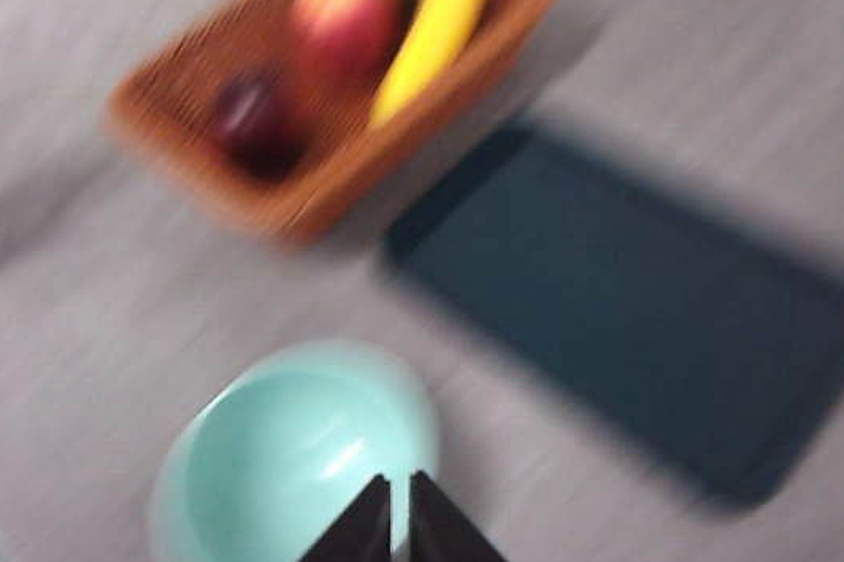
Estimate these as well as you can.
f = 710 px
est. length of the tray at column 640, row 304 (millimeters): 272
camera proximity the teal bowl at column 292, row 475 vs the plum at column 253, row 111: teal bowl
